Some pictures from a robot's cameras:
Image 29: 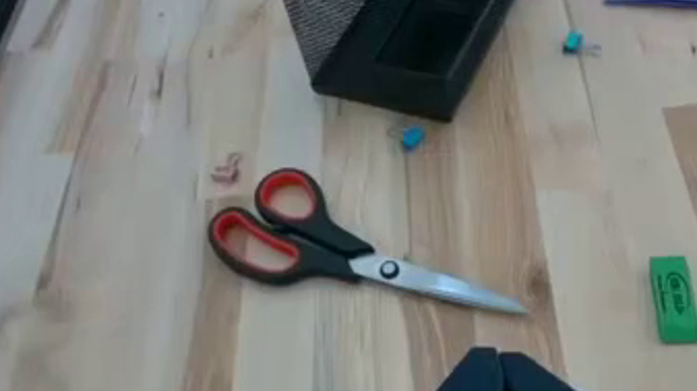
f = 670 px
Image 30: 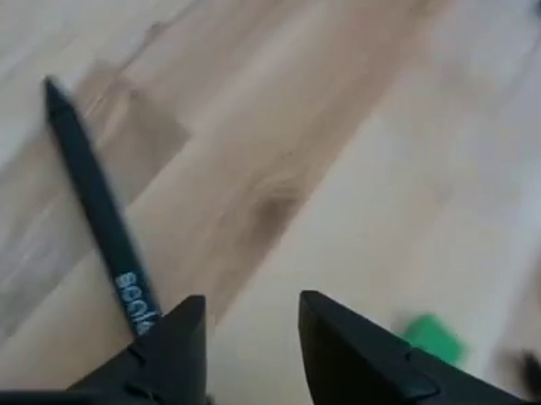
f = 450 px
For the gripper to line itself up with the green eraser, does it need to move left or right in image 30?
Right
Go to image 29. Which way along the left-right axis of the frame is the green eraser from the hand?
Right
